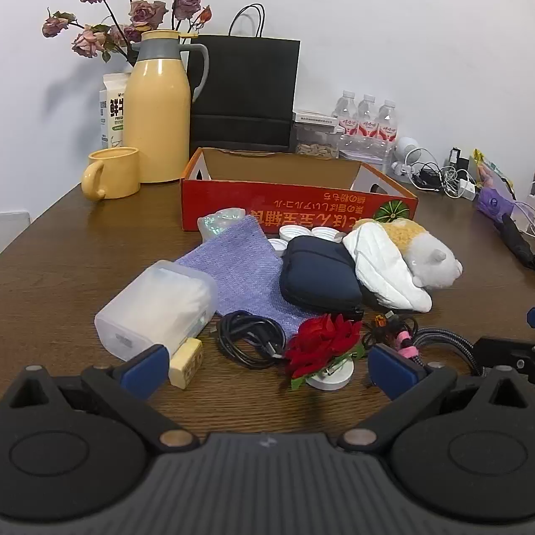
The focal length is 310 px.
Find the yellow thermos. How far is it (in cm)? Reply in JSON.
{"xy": [158, 111], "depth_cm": 50.3}
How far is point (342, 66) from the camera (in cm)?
70.6
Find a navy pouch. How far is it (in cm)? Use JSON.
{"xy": [318, 279], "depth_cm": 26.2}
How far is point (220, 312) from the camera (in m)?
0.265
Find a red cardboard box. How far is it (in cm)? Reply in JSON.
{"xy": [297, 208], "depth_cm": 39.7}
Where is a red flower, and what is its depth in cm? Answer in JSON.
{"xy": [322, 338], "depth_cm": 19.4}
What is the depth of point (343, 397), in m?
0.207
